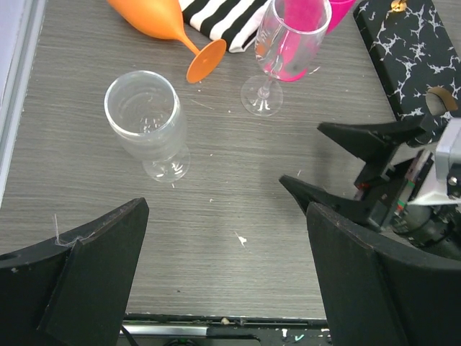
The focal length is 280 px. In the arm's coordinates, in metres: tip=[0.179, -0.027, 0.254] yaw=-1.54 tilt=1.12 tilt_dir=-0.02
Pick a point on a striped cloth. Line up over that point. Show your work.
Striped cloth: at (233, 21)
Going straight down, the gripper lands at: (210, 228)
Error right in the picture ≈ 0.027 m
Error up in the picture ≈ 0.317 m
Picture right, in the arm's axes = (cos(yaw), sin(yaw)) = (cos(-1.54), sin(-1.54)) = (0.031, -1.000)
Picture up, in the arm's axes = (-sin(yaw), cos(yaw)) = (1.000, 0.031)
Move = error right × picture right + error up × picture up = 0.027 × (0.031, -1.000) + 0.317 × (1.000, 0.031) = (0.318, -0.017) m
New position = tip + move = (0.179, -0.027) + (0.318, -0.017) = (0.497, -0.044) m
Length of the move = √(0.318² + (-0.017)²) = 0.318 m
Lined up before the move (within 0.02 m)? 0.318 ≥ 0.02, so no
